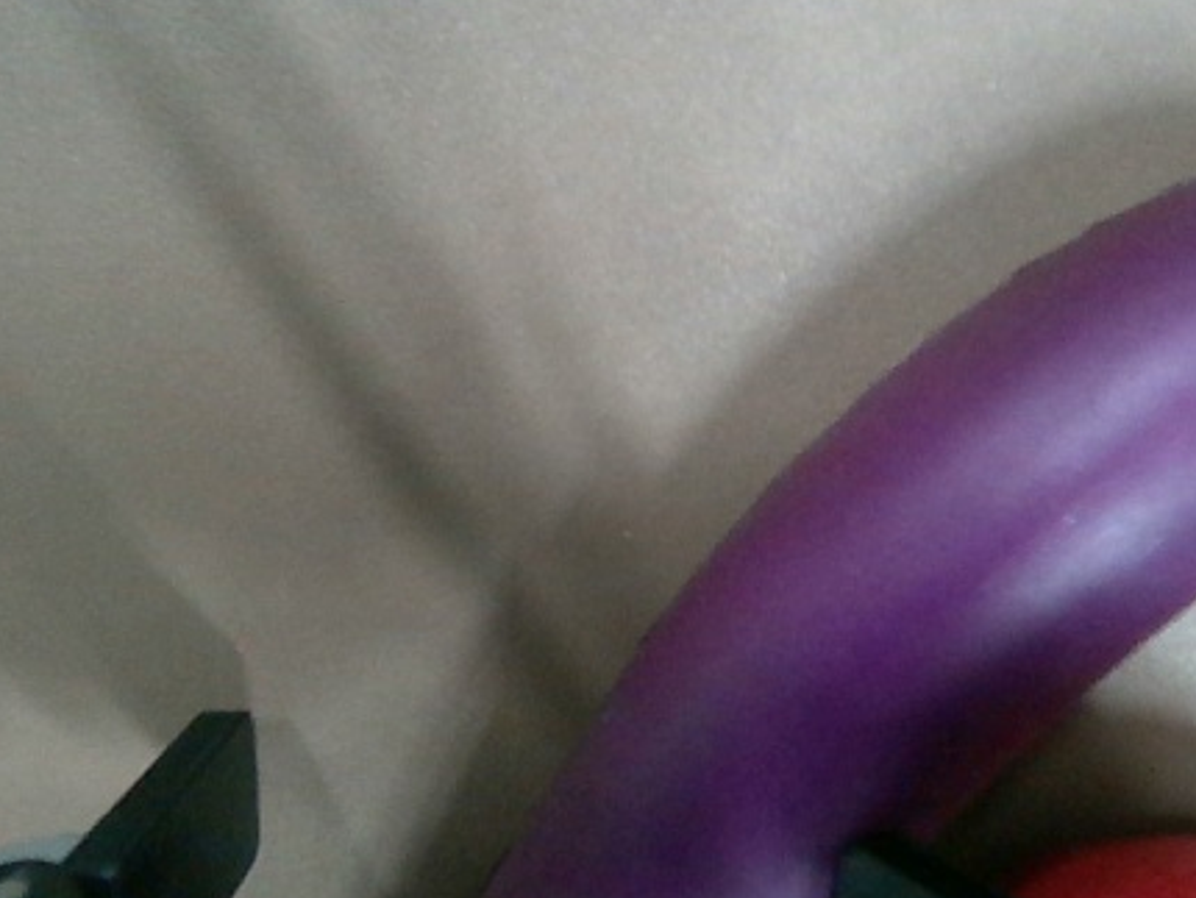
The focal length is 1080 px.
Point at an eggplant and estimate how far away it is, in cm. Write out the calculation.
Location: (997, 590)
Endpoints: (805, 456), (1054, 721)
Size in pixels = √((1054 − 805)² + (721 − 456)²) = 364 px
Actual size ≈ 3.8 cm
Depth = focal length × actual size ÷ size in pixels = 1080 × 3.8 ÷ 364 = 11.3 cm
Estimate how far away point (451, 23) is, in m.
0.128
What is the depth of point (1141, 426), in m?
0.103
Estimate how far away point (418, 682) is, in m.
0.147
